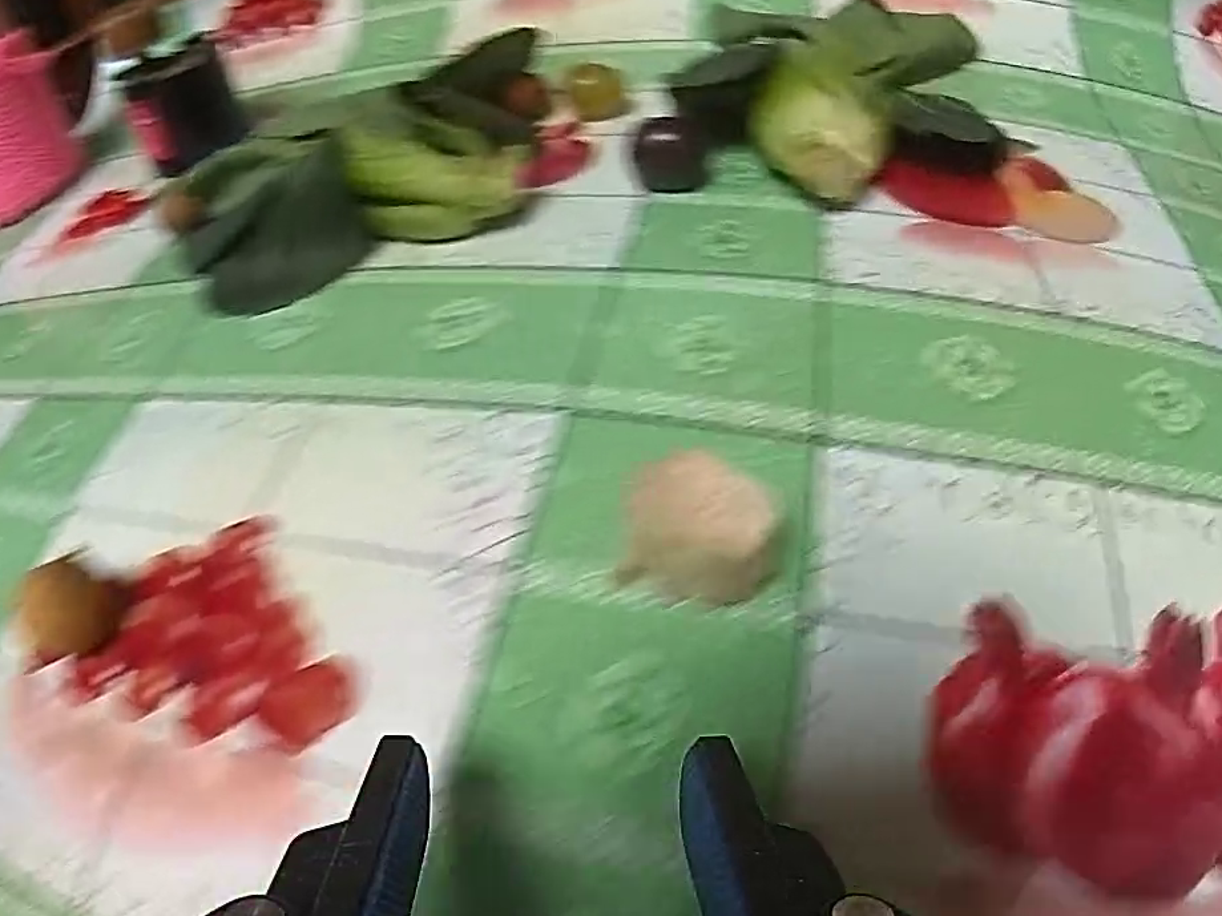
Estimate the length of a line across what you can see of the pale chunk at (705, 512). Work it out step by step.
Real size ≈ 2.8 cm
Edges: (691, 601), (715, 455)
Size in pixels = √((715 − 691)² + (601 − 455)²) = 148 px
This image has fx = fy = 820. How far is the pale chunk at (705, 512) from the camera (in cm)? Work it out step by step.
Depth = focal length × real size ÷ size in pixels = 820 × 2.8 ÷ 148 = 15.5 cm
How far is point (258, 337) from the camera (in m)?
0.238
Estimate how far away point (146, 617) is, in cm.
17.8
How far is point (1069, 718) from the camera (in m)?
0.127
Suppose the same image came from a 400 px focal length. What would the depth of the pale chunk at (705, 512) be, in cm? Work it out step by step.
Depth = focal length × real size ÷ size in pixels = 400 × 2.8 ÷ 148 = 7.6 cm
